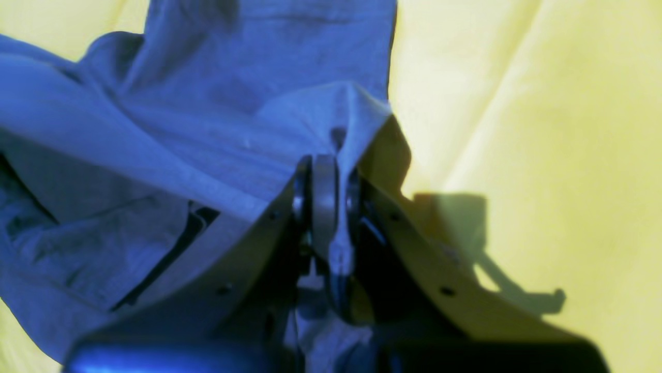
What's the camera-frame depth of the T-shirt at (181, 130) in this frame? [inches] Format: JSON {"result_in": 6.7}
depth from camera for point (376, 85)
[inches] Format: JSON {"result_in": 6.7}
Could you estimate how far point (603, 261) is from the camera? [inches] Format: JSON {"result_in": 6.6}
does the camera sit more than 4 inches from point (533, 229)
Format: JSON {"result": true}
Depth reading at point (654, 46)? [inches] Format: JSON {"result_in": 6.4}
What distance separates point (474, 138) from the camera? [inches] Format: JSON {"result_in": 6.9}
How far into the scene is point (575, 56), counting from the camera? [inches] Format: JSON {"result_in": 6.6}
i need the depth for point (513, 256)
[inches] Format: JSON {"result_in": 6.8}
